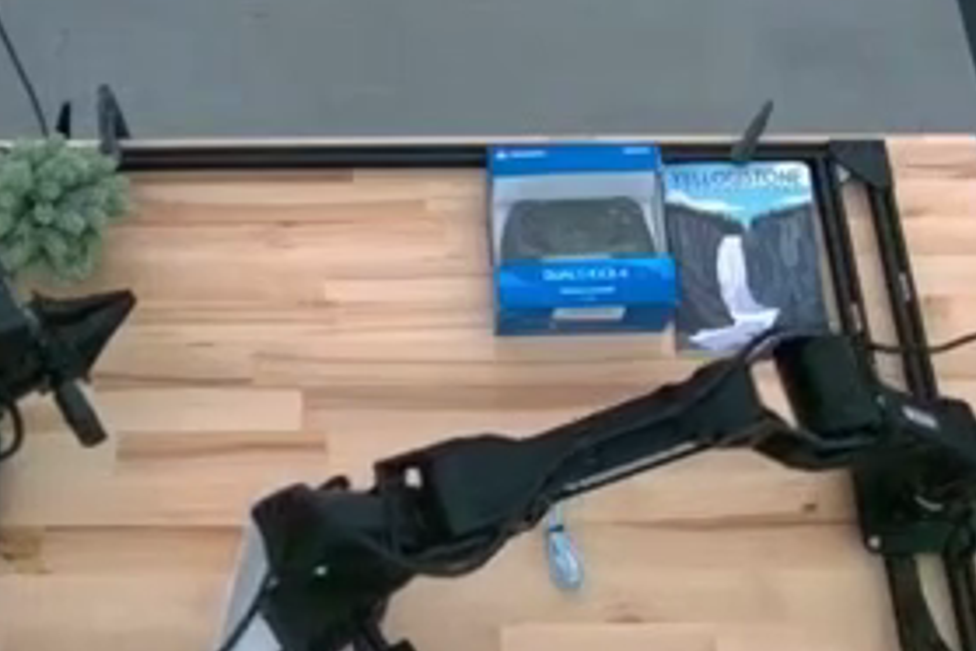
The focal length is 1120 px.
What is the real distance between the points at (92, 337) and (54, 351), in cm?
3.8
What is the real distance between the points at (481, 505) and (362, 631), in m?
0.189
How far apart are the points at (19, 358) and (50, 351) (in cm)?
2.9
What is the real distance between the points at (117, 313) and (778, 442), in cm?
52.6
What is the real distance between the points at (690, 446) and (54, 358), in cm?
49.2
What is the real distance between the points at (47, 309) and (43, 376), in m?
0.053
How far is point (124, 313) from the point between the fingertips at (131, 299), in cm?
1.5
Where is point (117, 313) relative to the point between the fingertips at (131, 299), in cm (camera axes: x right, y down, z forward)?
-0.7, 1.2, -1.7
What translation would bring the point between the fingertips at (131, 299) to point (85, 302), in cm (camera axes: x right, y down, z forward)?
-3.4, 0.3, -1.6
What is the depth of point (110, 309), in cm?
91.8
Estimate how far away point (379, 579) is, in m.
0.806
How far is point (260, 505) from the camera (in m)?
0.865
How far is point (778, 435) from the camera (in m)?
0.701
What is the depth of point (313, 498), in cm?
74.0
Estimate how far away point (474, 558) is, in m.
0.740
